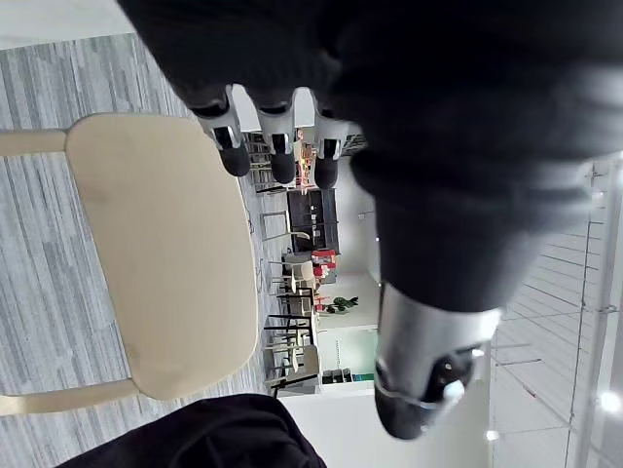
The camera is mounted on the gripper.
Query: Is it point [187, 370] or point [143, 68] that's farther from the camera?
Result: Point [143, 68]
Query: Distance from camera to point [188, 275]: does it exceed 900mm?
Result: No
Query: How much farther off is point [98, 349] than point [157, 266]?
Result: 666mm
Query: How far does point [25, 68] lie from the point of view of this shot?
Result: 856mm
